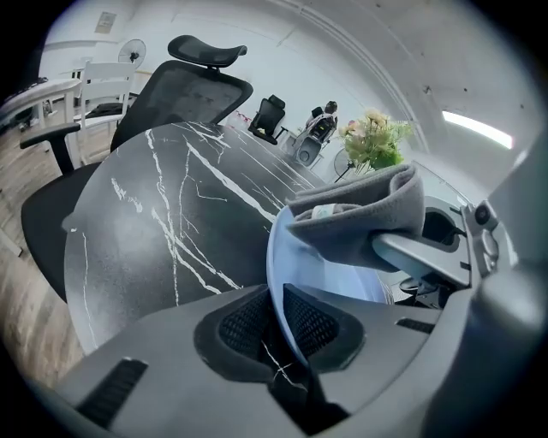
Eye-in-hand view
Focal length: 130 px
Prompt: How much distance separates the camera from the surface at x=158, y=232?
Response: It's 89mm away.

Prompt: Find out if the surface at x=281, y=128 is farther than 5000mm from the camera
Return a boolean.
Response: false

Prompt: Report the depth value at the surface at x=187, y=273.
Response: Looks like 85mm.

Prompt: Need depth of the surface at x=283, y=204 from the camera.
Response: Roughly 237mm.

Prompt: What is the true 3D distance from the surface at x=190, y=278 to the surface at x=308, y=115?
Response: Just about 2965mm.

